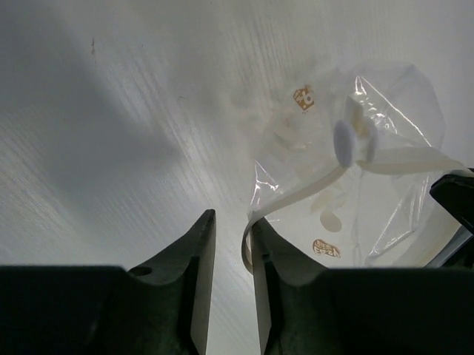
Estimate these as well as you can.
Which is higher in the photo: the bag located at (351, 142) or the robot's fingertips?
The bag located at (351, 142).
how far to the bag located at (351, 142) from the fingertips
About 143 millimeters.
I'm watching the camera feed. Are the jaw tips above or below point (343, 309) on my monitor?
Above.
